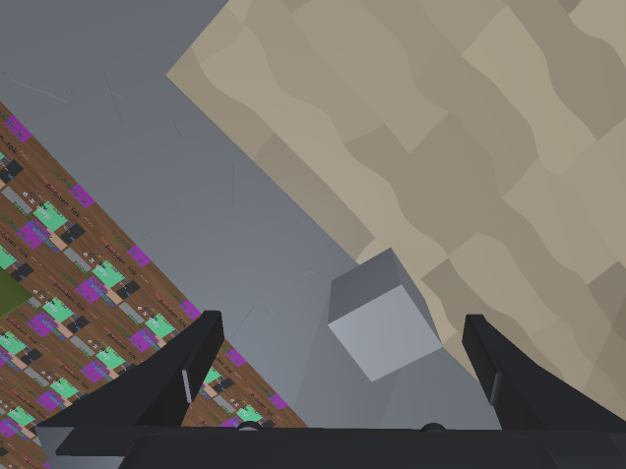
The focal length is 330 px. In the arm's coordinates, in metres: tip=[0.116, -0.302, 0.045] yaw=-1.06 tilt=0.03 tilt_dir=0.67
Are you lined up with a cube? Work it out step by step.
Cube: at (381, 316)
Spot straight below the gripper: (346, 227)
Error right in the image ≈ 0.019 m
Error up in the image ≈ -0.031 m
Image right, in the arm's axes = (cos(yaw), sin(yaw)) = (cos(-1.06), sin(-1.06)) = (0.489, -0.872)
Image up, in the arm's axes = (-sin(yaw), cos(yaw)) = (0.872, 0.489)
Move = error right · image right + error up · image up = 0.019 · (0.489, -0.872) + (-0.031) · (0.872, 0.489) = (-0.018, -0.032) m
New position = tip + move = (0.116, -0.302) + (-0.018, -0.032) = (0.098, -0.334) m
Length of the move = √((-0.018)² + (-0.032)²) = 0.037 m
Lined up (within 0.02 m)? 0.037 ≥ 0.02, so no
